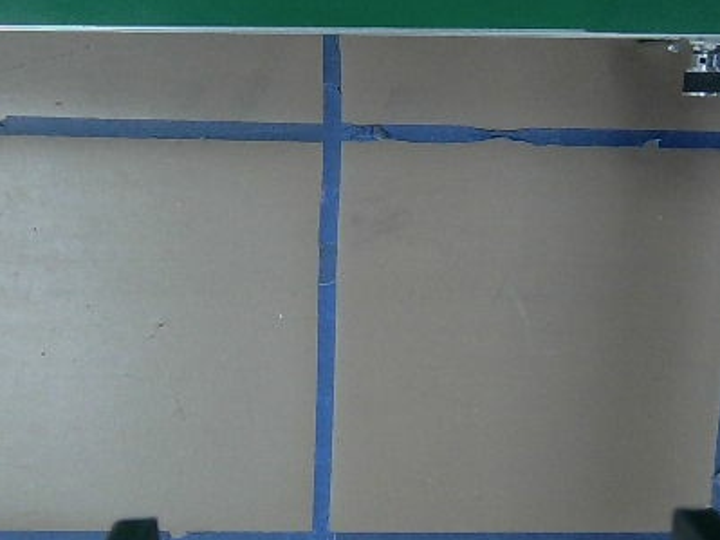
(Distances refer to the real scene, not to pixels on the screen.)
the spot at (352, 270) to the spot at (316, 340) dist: 0.05 meters
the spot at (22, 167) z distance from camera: 0.45 meters
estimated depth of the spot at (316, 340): 0.48 meters
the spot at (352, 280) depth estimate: 0.48 meters
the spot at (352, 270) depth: 0.47 meters
